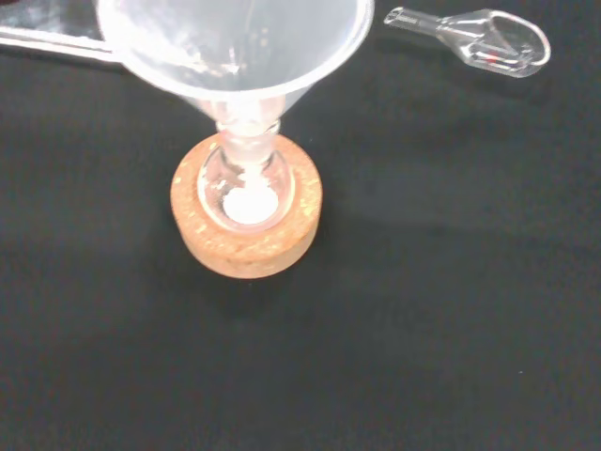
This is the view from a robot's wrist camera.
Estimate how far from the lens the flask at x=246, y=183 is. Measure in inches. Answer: It's about 11.0 in away.
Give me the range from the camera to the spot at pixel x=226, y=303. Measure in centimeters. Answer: Looks like 30.6 cm.
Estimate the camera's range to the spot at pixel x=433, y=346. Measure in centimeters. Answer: Its depth is about 30.4 cm.
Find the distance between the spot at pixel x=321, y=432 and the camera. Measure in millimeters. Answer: 283 mm, roughly.
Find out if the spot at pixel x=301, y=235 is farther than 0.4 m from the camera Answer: No
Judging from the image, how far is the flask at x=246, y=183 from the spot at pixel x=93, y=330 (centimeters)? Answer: Around 11.0 cm, point to point.
